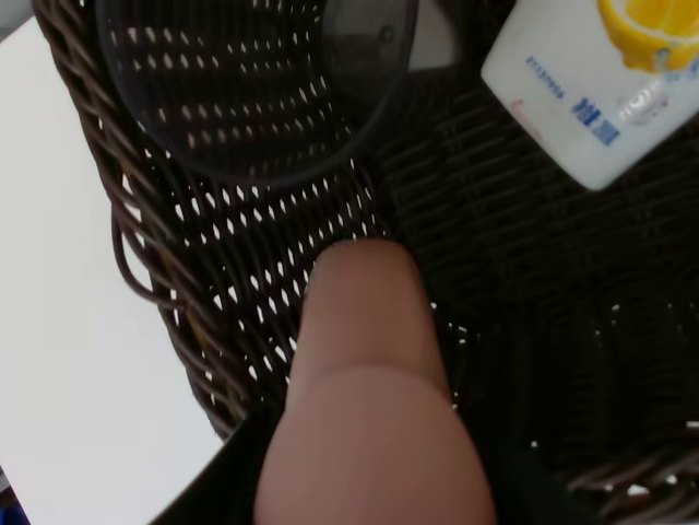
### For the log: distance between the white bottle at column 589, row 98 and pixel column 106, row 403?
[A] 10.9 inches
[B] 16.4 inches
[A] 10.9 inches

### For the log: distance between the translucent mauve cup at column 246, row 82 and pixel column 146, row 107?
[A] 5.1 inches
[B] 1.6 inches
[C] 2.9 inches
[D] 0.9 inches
[B] 1.6 inches

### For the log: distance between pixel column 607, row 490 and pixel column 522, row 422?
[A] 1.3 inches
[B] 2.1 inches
[A] 1.3 inches

